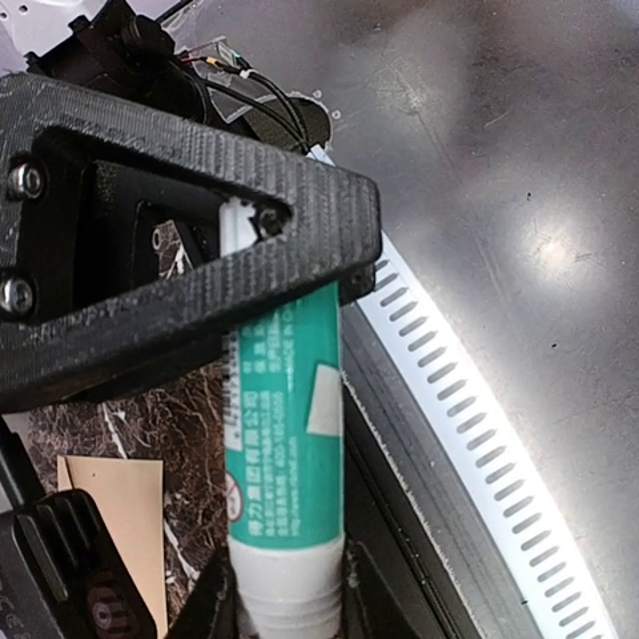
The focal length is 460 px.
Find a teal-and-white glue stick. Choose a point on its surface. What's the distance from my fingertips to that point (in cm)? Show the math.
Where the fingertips would meet: at (290, 563), depth ≈ 9.2 cm
Teal-and-white glue stick: at (282, 358), depth ≈ 7.7 cm
Forward = object depth − fingertip depth = 7.7 − 9.2 = -1.5 cm
Right of the fingertips ≈ -0.2 cm
Down from the fingertips ≈ -4.8 cm
Straight-line distance = √(forward² + right² + down²) = √((-1.5)² + (-0.2)² + (-4.8)²) = 5.0 cm
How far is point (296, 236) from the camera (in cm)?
7.3
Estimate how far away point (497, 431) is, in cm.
22.5
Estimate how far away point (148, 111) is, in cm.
7.4
